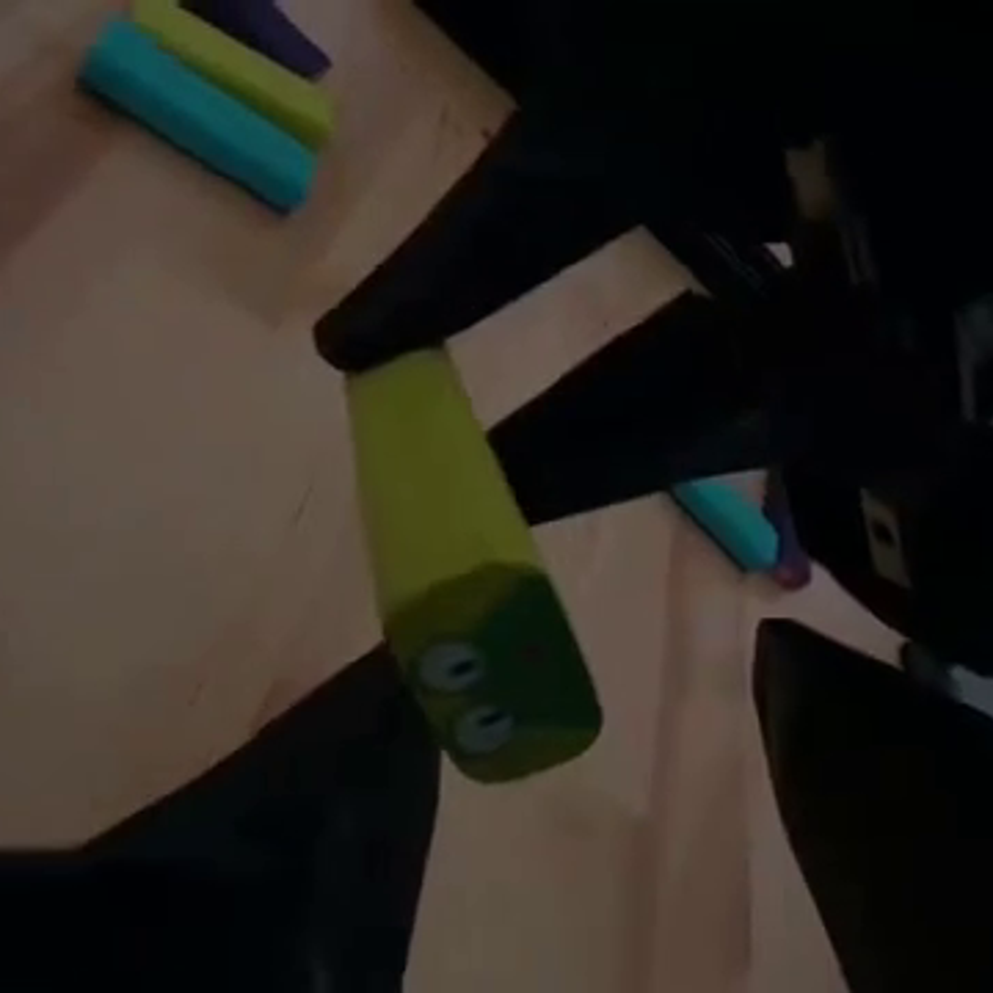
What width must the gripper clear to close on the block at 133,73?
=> About 2.2 centimetres.
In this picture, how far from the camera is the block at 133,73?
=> About 27.4 centimetres.
